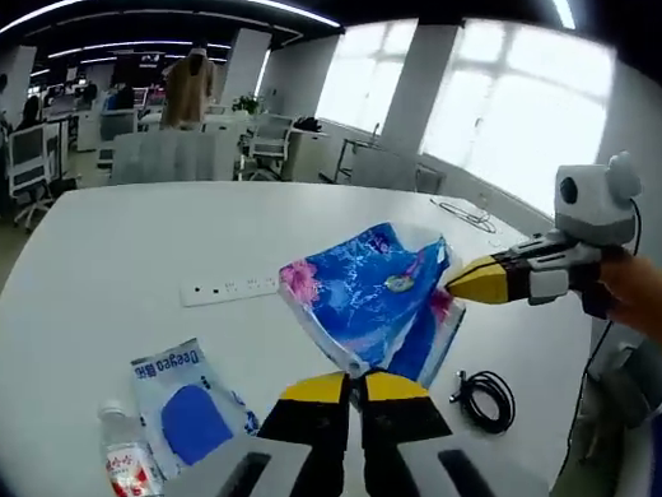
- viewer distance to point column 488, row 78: 75 in
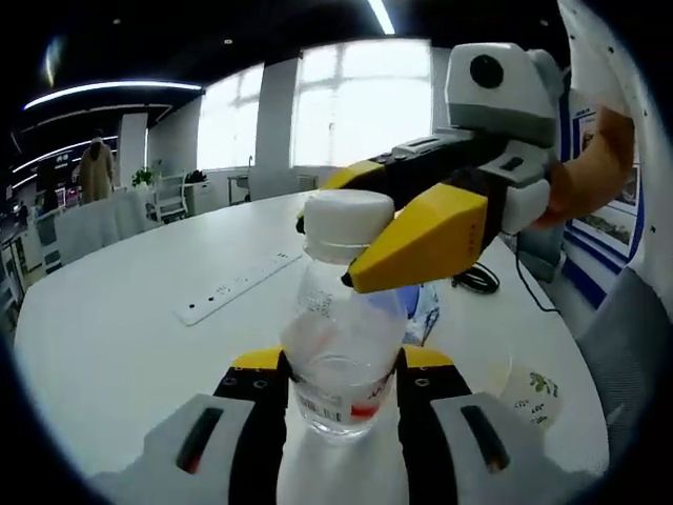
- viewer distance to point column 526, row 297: 13 in
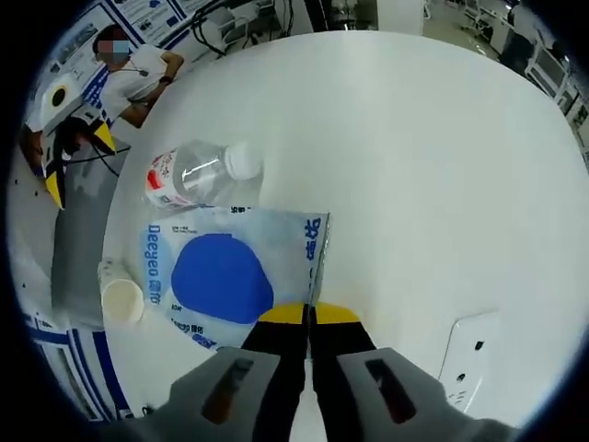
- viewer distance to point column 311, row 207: 6 in
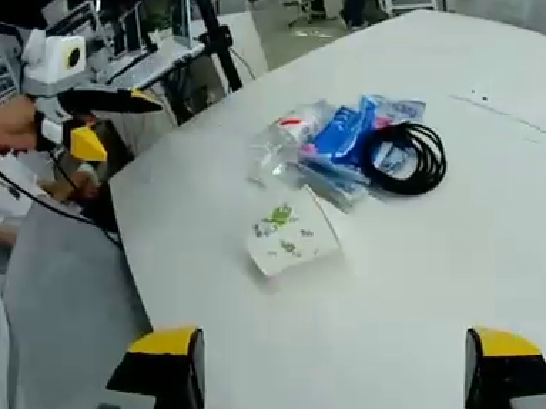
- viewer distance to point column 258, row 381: 9 in
